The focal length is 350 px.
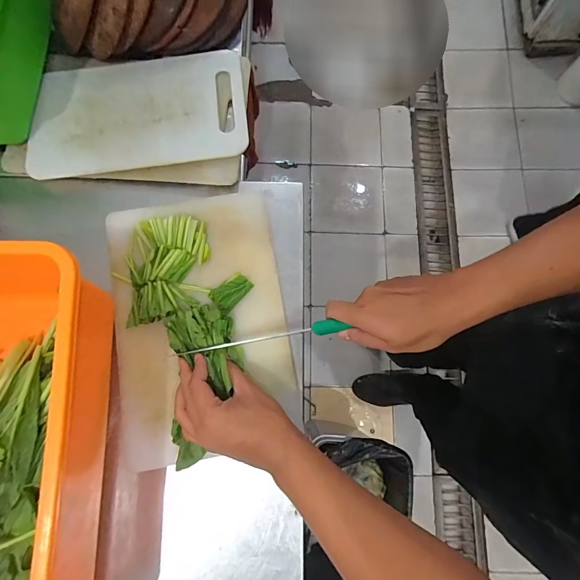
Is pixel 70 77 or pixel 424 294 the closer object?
pixel 424 294

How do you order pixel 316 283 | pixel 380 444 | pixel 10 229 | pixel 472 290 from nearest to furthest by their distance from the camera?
pixel 472 290, pixel 10 229, pixel 380 444, pixel 316 283

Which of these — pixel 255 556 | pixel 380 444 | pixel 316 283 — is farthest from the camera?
pixel 316 283

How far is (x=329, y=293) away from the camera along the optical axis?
141.0 centimetres

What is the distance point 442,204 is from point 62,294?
149.4 cm

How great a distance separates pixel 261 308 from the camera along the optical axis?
493mm

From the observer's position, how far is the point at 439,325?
37.4 cm

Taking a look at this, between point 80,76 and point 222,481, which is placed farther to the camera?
point 80,76

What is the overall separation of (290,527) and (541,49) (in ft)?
6.867

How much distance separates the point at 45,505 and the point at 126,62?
2.007 ft

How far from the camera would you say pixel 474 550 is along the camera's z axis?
1.262 m

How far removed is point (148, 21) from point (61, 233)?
1.102ft

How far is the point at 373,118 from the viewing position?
1521 millimetres

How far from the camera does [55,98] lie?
550 millimetres

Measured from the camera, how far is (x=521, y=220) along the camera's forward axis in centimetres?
138.6

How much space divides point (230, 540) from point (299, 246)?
38.9 cm

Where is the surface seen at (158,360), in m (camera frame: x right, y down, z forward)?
(-0.178, 0.096, 0.481)

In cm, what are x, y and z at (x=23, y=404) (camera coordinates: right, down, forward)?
(-30.8, 13.3, 40.9)

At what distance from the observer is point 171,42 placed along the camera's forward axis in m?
0.548

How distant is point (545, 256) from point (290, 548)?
1.444 ft

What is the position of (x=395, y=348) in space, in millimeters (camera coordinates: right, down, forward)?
(119, 66, 399)

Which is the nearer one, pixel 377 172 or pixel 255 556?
pixel 255 556

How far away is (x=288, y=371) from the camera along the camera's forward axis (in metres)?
0.469
